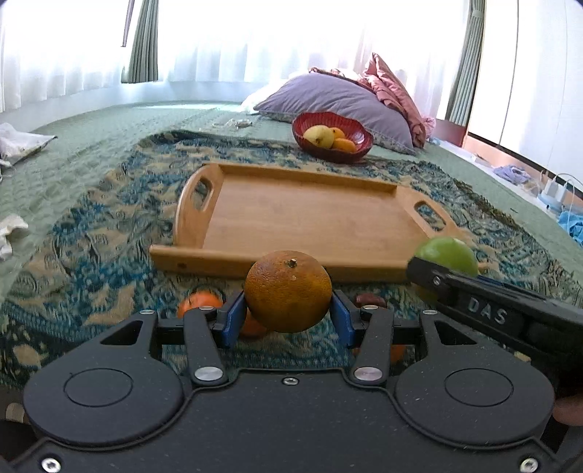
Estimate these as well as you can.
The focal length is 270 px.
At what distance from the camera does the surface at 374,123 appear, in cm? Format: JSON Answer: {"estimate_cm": 95.7}
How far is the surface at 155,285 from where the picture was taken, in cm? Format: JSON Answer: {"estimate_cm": 21.3}
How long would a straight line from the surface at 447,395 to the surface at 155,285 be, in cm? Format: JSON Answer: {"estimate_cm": 22.7}
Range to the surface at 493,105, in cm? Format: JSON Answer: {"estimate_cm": 119.1}
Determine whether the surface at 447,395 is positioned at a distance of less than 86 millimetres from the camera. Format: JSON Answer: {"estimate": true}
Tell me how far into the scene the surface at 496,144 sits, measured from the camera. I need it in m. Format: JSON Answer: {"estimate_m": 1.217}
